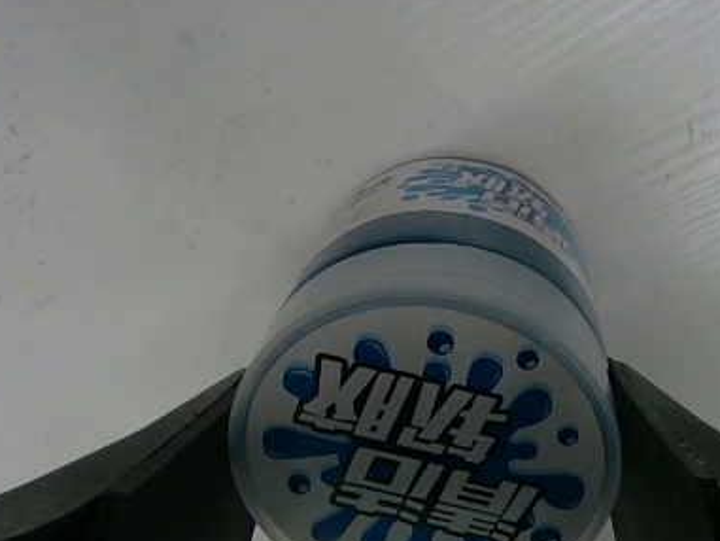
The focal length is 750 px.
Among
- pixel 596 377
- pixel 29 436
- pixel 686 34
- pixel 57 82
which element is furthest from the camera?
pixel 29 436

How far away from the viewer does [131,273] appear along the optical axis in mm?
199

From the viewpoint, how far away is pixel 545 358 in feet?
0.350

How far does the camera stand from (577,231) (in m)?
0.172

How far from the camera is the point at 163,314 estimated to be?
0.663 feet

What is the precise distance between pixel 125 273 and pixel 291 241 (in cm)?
4.5

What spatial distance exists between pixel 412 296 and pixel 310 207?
79mm

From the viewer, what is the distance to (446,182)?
0.485 feet

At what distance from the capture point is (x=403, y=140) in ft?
0.561

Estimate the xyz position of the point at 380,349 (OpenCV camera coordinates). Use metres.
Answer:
(0.003, 0.012, 0.111)

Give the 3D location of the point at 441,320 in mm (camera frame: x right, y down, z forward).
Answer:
(12, 7, 107)

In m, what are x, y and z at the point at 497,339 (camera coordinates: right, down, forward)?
(0.020, 0.010, 0.107)

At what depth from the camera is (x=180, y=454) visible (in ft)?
0.339

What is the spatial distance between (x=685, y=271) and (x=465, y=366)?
0.289ft

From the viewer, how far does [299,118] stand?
0.173m

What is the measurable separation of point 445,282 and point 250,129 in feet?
0.278

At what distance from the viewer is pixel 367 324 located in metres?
0.109

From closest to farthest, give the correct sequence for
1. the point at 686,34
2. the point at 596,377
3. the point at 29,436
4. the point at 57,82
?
the point at 596,377 → the point at 686,34 → the point at 57,82 → the point at 29,436

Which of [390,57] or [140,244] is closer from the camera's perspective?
[390,57]

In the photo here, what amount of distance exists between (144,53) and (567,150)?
97mm

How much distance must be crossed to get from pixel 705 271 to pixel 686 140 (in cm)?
3.3

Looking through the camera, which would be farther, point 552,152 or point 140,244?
point 140,244

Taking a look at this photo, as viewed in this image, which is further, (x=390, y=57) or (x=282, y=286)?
(x=282, y=286)
